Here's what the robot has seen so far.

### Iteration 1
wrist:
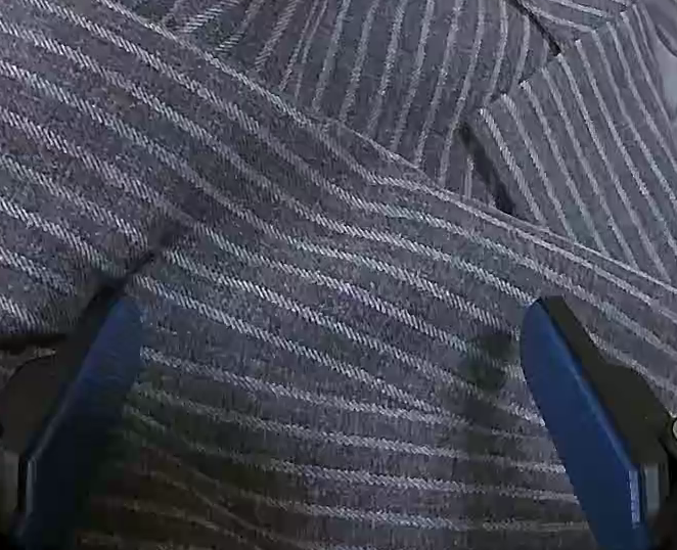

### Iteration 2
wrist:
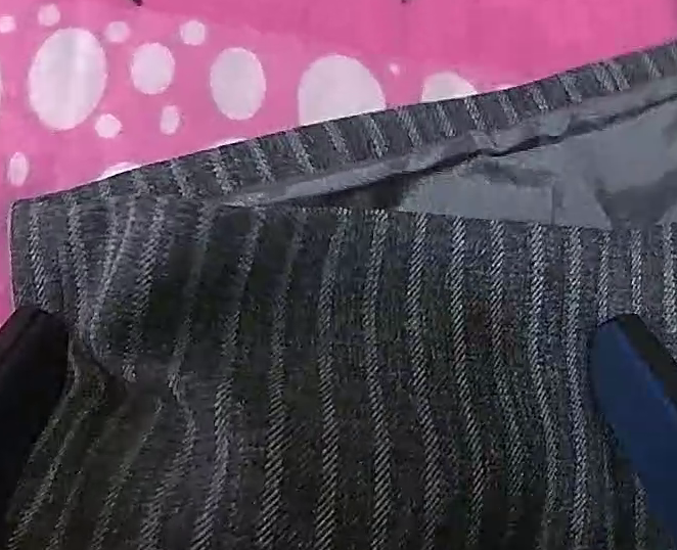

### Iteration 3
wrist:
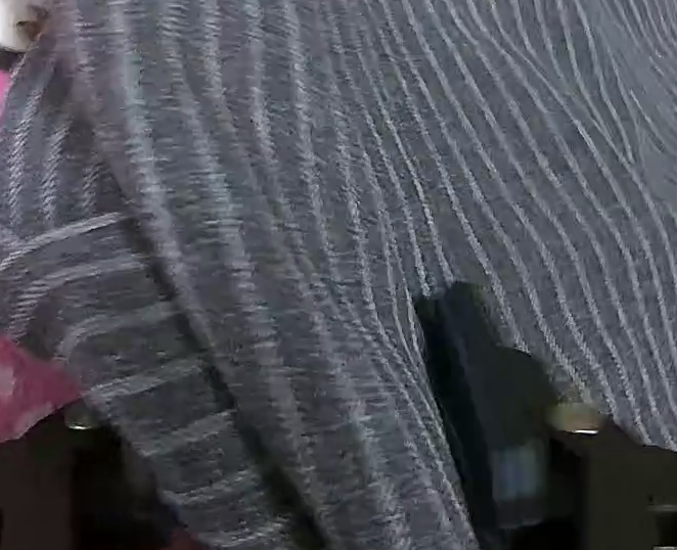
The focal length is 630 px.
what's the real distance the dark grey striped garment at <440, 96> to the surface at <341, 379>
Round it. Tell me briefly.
About 9 cm apart.
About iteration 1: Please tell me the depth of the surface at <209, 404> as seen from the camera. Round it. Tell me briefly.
Around 11 cm.
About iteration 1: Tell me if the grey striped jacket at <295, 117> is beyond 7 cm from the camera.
yes
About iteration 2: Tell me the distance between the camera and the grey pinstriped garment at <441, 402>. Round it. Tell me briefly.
Around 11 cm.
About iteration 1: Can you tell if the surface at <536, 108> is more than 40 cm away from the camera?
no
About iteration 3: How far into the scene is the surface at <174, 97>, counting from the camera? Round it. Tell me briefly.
Approximately 9 cm.
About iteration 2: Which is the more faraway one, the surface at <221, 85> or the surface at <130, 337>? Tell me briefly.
The surface at <221, 85> is more distant.
